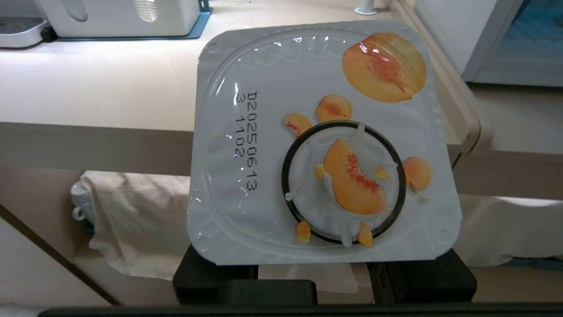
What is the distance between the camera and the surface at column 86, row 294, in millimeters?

Maybe 906 millimeters.

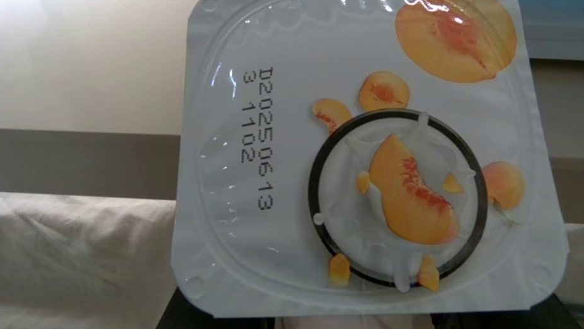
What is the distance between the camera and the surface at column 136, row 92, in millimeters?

Maybe 423 millimeters.

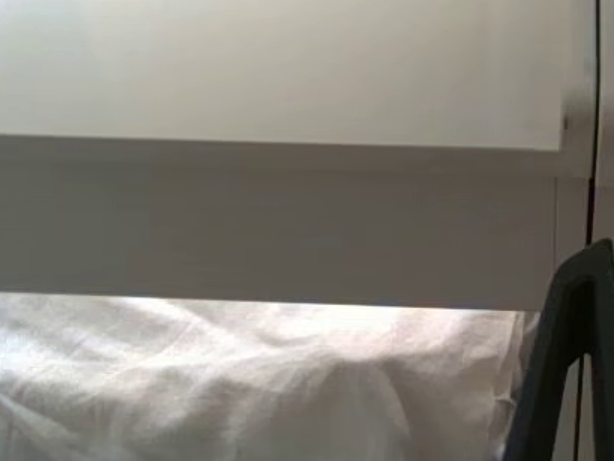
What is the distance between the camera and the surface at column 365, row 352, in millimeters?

Maybe 731 millimeters.

